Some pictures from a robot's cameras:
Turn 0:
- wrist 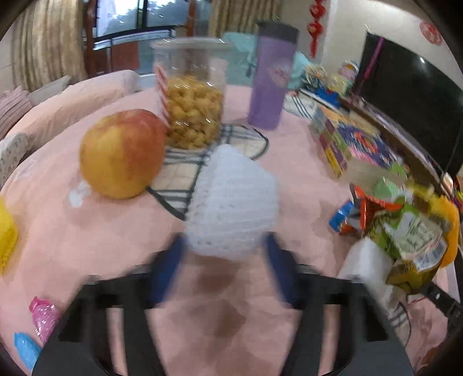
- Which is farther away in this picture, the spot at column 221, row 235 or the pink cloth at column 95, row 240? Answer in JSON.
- {"estimate": "pink cloth at column 95, row 240"}
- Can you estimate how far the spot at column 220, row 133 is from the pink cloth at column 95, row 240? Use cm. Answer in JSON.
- {"estimate_cm": 20.8}
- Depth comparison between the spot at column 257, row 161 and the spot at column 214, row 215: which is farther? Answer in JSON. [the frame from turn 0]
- {"estimate": "spot at column 257, row 161"}
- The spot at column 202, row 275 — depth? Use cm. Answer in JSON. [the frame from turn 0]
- {"estimate_cm": 11.9}
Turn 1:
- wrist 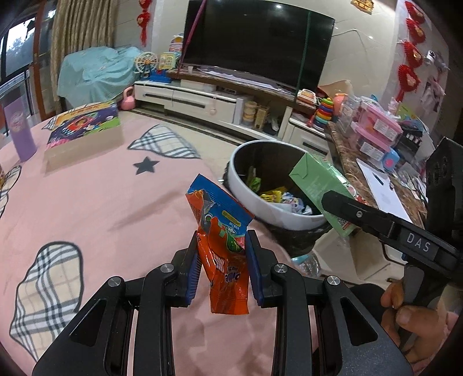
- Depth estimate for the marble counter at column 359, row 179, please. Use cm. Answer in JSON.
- {"estimate_cm": 41.5}
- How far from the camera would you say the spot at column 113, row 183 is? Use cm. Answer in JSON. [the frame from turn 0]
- {"estimate_cm": 12.6}
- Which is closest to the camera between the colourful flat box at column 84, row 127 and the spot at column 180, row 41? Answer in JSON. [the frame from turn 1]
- {"estimate": "colourful flat box at column 84, row 127"}
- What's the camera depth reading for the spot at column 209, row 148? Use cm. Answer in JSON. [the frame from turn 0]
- {"estimate_cm": 22.9}
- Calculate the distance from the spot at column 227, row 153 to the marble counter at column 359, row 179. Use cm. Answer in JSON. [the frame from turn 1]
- {"estimate_cm": 91.7}
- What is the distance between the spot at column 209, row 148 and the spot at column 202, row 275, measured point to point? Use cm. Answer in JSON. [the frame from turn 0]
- {"estimate_cm": 16.0}
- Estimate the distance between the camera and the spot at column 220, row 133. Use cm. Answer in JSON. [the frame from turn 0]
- {"estimate_cm": 25.0}
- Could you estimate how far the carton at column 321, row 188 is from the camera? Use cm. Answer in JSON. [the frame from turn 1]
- {"estimate_cm": 14.2}
